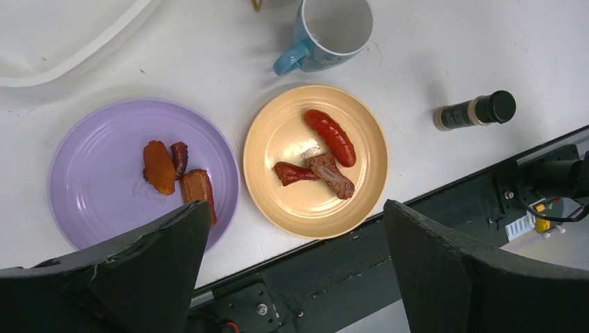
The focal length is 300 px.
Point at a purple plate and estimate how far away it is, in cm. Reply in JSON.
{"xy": [105, 201], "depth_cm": 34.0}
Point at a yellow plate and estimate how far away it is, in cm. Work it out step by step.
Pixel: (301, 206)
Edge pixels: (316, 85), (316, 238)
Apparent size = 238 - 85 = 153 px
Actual size ~ 19.9 cm
Distance = focal length * actual size / apparent size = 300 * 19.9 / 153 = 39.0 cm
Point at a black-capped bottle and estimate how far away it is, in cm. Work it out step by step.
Pixel: (490, 109)
Edge pixels: (435, 125), (516, 102)
Apparent size = sqrt((516 - 435)**2 + (125 - 102)**2) = 84 px
Actual size ~ 11.0 cm
Distance = focal length * actual size / apparent size = 300 * 11.0 / 84 = 39.3 cm
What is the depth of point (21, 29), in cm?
32.1
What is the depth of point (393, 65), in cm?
44.9
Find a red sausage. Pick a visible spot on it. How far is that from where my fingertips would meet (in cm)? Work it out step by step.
Where the fingertips would meet: at (295, 207), depth ~ 14.9 cm
Red sausage: at (319, 121), depth ~ 39.0 cm
Forward = object depth - fingertip depth = 39.0 - 14.9 = 24.1 cm
Right of the fingertips ~ 2.9 cm
Down from the fingertips ~ -8.0 cm
Distance = sqrt(forward**2 + right**2 + down**2) = sqrt(24.1**2 + 2.9**2 + (-8.0)**2) = 25.6 cm
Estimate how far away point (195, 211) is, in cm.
13.0
